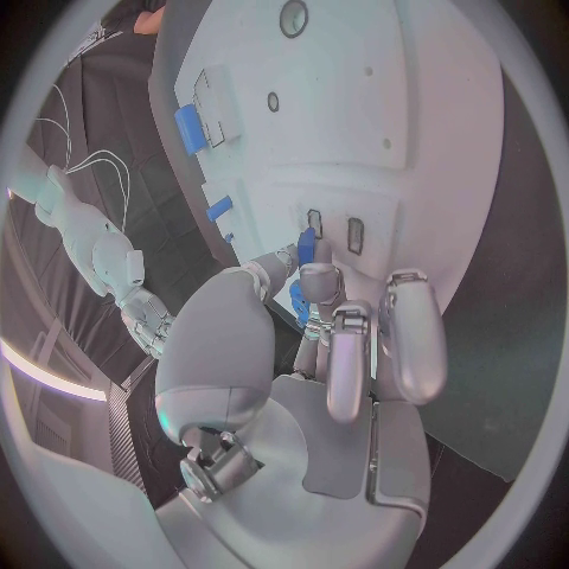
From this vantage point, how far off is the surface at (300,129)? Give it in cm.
8.9 centimetres
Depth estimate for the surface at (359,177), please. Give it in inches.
3.4 inches
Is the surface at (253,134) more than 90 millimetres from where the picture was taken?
yes
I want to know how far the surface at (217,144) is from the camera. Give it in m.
0.142 metres
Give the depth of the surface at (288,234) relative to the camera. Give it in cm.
17.1 centimetres
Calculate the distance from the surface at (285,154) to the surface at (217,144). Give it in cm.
9.3 centimetres
